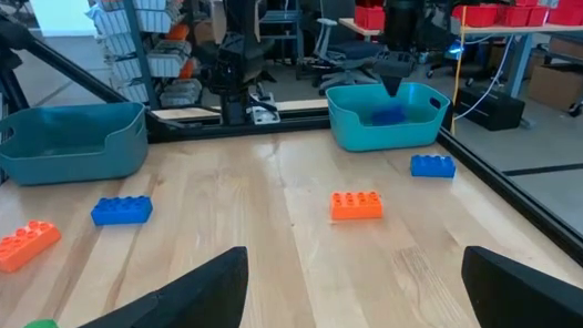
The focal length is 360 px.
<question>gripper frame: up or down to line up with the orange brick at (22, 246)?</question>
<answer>Down.</answer>
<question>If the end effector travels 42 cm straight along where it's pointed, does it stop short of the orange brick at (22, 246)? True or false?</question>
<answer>False.</answer>
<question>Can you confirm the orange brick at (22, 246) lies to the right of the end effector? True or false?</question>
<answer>False.</answer>
